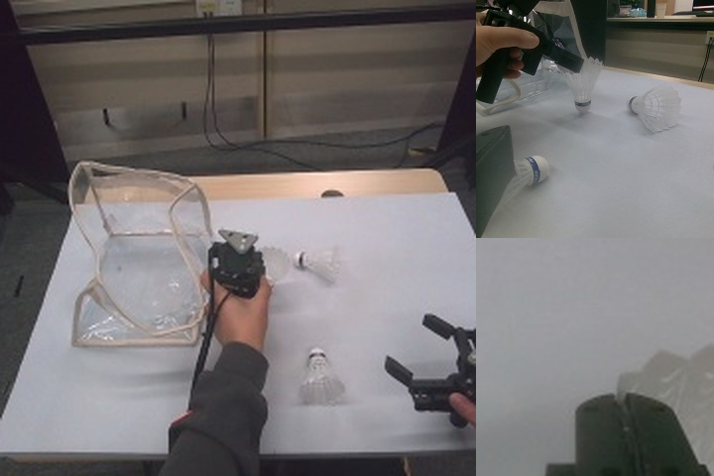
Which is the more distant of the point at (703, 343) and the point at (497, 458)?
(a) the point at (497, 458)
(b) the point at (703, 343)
b

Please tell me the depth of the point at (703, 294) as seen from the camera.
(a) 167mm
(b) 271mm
b

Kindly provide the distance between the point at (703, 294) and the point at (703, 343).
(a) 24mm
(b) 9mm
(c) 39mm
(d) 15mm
c

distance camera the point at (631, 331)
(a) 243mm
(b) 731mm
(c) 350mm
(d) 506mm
a

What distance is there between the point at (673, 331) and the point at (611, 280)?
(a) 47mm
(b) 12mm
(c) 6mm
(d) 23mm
a

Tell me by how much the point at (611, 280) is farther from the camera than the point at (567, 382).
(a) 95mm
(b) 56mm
b

